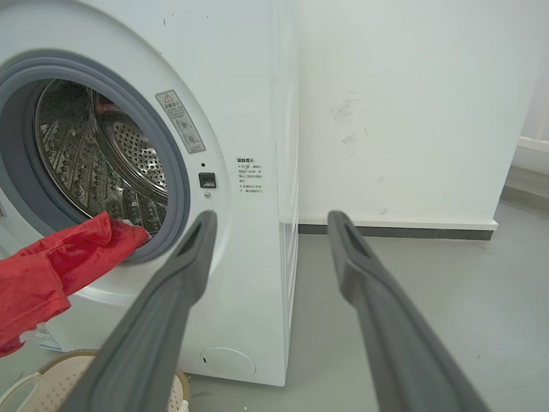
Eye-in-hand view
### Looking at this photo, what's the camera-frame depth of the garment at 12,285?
~284 mm

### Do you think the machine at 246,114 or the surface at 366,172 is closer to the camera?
The machine at 246,114

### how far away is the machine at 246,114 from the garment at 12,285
~314 mm

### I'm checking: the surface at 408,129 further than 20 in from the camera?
Yes

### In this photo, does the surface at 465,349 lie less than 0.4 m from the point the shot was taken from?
No

